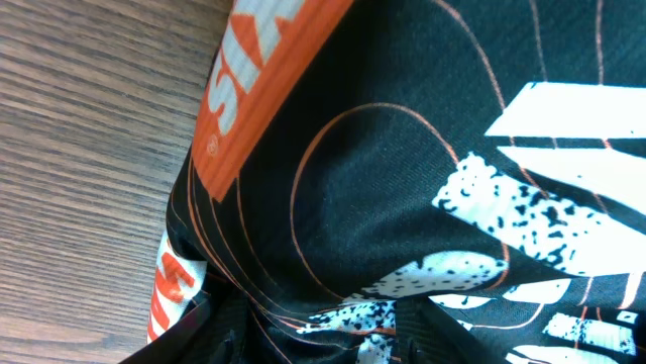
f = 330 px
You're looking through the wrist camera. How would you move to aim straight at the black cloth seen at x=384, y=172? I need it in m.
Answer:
right: 0.012 metres and up: 0.048 metres
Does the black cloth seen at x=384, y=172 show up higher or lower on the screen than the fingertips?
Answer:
higher
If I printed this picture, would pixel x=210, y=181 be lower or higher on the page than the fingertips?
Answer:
higher
